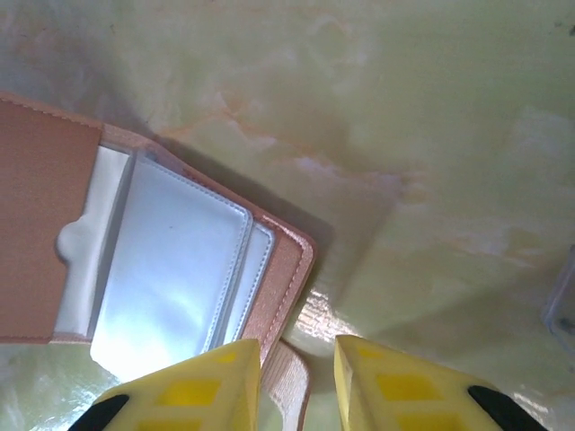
Q1. Give me the fingertip distance to the strap near (282, 385). Use metres. Number only.
A1. 0.042

